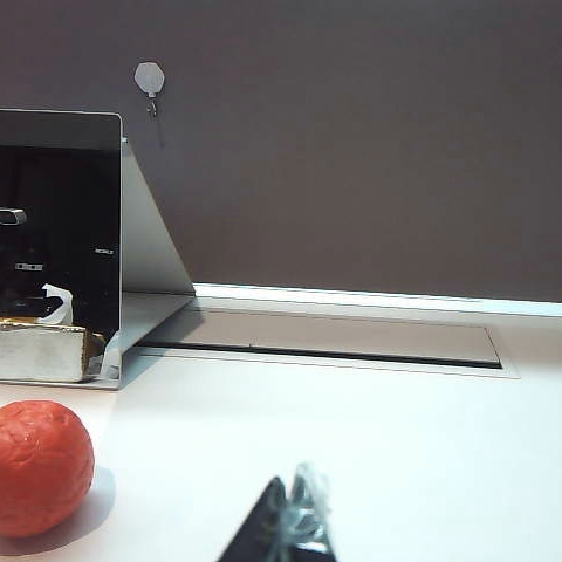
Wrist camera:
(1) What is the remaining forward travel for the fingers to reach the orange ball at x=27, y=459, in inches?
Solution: Approximately 5.0 inches.
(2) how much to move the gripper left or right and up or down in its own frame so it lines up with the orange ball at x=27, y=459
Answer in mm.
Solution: It's 161 millimeters to the left and 149 millimeters down in the gripper's frame.
